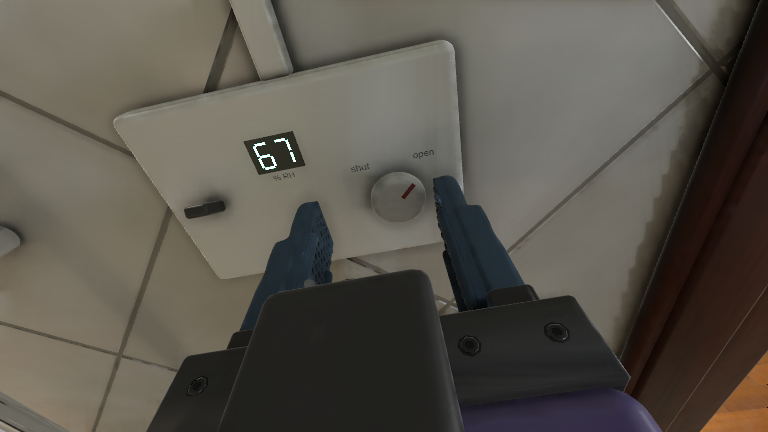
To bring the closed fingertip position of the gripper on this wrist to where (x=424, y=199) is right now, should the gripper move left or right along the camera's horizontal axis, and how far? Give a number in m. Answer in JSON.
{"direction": "right", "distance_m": 0.024}

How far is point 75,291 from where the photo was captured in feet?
0.83

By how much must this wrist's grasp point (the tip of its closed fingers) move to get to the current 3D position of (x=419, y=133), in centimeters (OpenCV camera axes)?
(2.1, -4.3, 0.9)

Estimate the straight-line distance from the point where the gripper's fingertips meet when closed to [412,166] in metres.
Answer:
0.04

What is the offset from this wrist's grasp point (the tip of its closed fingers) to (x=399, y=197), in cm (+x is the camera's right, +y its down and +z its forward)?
(1.0, -0.8, 0.6)

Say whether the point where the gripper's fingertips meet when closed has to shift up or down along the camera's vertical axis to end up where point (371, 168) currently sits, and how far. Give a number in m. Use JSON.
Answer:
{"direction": "up", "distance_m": 0.025}

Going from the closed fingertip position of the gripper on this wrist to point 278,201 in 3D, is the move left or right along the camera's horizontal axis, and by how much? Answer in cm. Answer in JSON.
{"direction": "left", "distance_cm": 6.2}

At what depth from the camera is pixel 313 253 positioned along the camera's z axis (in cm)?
12.3

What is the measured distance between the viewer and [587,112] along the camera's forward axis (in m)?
0.18

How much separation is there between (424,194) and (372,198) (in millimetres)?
28

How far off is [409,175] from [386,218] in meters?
0.03

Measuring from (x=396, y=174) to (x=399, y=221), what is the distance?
2.8 cm

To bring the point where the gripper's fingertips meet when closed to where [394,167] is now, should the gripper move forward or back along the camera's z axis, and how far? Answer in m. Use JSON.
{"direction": "forward", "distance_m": 0.019}

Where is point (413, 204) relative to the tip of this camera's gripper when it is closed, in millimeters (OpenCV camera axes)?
(18, -4, 9)

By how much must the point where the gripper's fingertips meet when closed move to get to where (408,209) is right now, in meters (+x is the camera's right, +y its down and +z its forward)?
(0.015, -0.002, 0.010)

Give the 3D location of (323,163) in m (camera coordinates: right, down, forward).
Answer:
(-0.034, -0.030, 0.175)

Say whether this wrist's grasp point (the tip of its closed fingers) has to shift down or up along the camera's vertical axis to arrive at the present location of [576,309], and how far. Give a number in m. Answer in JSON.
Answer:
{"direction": "down", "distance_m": 0.022}

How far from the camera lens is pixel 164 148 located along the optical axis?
0.549 ft

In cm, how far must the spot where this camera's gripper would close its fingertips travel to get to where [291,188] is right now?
6.0

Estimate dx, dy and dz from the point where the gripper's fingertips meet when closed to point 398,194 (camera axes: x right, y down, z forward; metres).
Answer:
(0.010, -0.009, 0.005)
